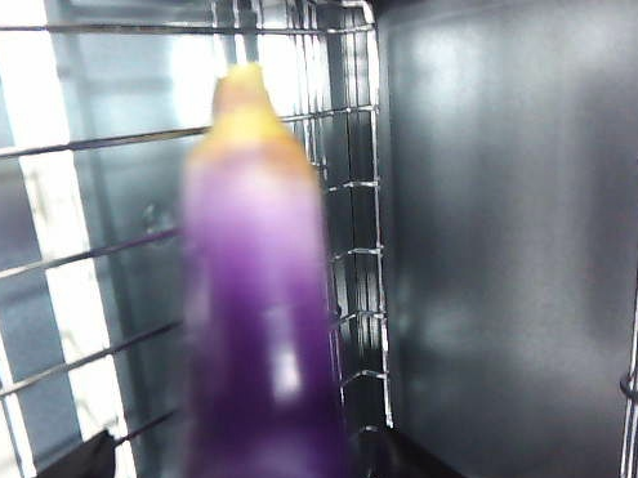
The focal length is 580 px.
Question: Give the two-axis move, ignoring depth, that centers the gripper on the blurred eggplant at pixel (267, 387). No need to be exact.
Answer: right: 5 millimeters / up: 3 millimeters

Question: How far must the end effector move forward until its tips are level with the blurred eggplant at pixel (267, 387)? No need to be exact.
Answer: 21 millimeters

